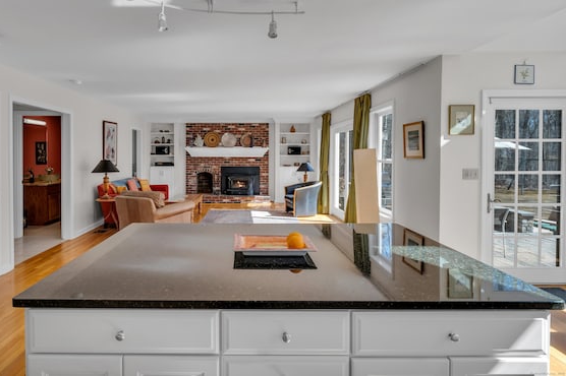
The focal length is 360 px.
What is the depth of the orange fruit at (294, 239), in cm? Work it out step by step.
Endpoints: (286, 241), (304, 241)
Physical span ≈ 8.8 cm
Span in the image = 304 − 286 = 18 px
Distance = focal length × physical span / span in the image = 360 × 8.8 / 18 = 176.0 cm
